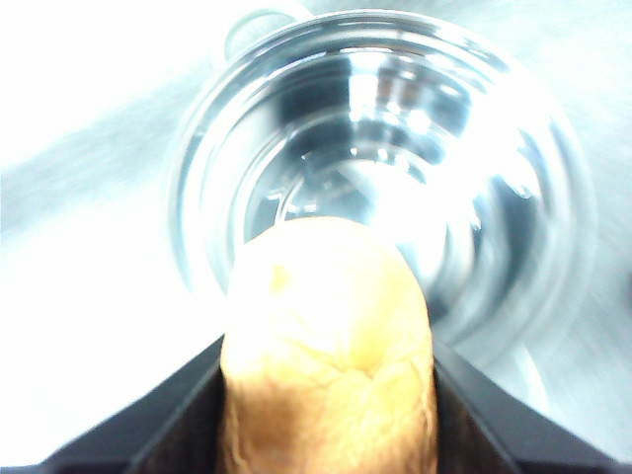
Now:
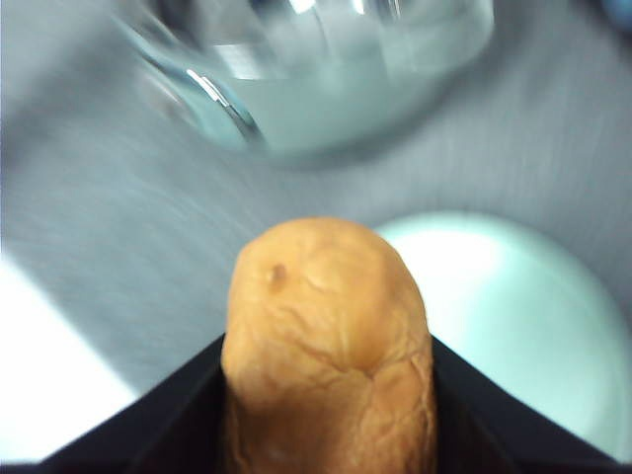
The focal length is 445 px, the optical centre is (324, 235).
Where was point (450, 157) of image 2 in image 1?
hidden
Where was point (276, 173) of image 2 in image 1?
hidden
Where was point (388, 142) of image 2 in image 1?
hidden
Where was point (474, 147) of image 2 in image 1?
hidden
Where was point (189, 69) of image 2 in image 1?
hidden
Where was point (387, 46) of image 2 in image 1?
hidden
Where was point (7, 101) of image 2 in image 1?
[25, 153]
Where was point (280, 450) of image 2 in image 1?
moved
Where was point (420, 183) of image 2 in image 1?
hidden
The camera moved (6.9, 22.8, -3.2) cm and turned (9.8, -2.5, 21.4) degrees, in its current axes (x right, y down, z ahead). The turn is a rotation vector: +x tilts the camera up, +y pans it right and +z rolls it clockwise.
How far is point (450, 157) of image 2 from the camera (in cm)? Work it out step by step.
Match in image 1: hidden, so can't triangulate
Depth by eye: about 34.4 cm
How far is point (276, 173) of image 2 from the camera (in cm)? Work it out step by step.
Match in image 1: hidden, so can't triangulate
Depth by eye: about 36.7 cm
